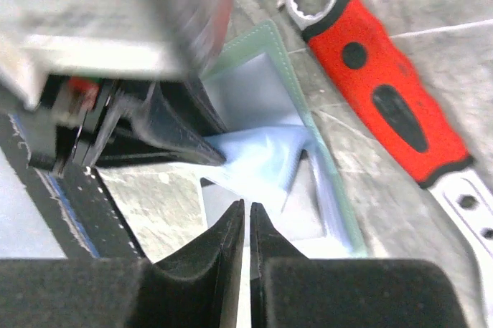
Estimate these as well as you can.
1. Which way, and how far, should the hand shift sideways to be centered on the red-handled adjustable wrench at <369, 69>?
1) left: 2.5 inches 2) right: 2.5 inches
2
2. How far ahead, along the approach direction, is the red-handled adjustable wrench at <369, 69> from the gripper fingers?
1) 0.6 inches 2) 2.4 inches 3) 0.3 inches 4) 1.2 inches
2
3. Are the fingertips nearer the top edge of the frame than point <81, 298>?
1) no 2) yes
2
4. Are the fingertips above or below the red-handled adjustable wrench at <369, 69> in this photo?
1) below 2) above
1
